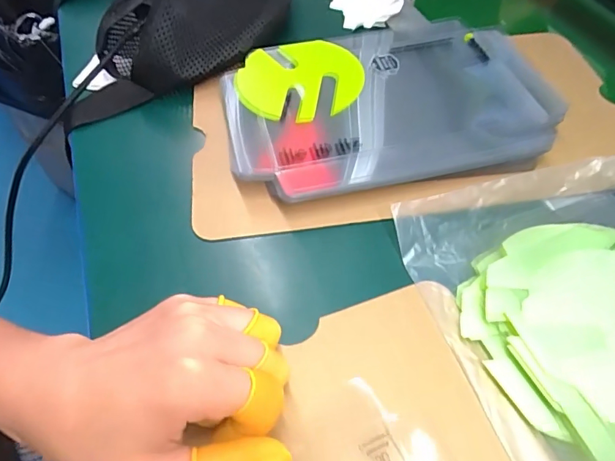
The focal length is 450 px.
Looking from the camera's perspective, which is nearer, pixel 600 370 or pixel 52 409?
pixel 52 409

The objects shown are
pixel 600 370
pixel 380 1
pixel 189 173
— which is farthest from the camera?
pixel 380 1

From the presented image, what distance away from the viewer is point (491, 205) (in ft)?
0.964

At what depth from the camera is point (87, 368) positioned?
0.195 meters

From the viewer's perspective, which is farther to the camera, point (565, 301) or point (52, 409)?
point (565, 301)

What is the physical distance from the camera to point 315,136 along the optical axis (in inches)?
12.34

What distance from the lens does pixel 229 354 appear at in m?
0.198

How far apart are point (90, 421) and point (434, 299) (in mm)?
184

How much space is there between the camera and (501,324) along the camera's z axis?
0.791 feet

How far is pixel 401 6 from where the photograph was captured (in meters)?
0.444

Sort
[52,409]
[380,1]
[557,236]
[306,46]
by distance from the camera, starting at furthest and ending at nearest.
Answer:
[380,1], [306,46], [557,236], [52,409]

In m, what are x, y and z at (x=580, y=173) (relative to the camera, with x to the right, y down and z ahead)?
(0.178, -0.037, 0.295)

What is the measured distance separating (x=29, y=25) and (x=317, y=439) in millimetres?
812

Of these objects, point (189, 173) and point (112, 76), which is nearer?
point (189, 173)

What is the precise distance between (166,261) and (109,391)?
121 millimetres

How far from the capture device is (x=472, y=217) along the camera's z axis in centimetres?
29.0

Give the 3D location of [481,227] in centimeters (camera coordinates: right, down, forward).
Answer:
(11.2, -0.2, 29.0)

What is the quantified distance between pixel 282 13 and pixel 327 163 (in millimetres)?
193

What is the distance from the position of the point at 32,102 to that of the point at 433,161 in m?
0.805

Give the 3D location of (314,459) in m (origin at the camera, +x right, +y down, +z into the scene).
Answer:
(0.003, 0.107, 0.211)

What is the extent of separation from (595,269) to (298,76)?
24.4cm

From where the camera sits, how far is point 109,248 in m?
0.297

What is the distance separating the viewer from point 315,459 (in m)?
0.211
